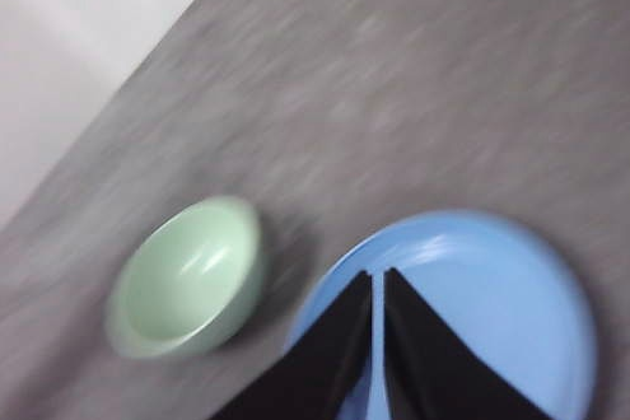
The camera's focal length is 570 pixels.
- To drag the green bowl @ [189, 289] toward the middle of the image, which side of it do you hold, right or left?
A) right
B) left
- A) right
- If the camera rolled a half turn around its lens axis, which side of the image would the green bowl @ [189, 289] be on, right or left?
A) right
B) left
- A) right
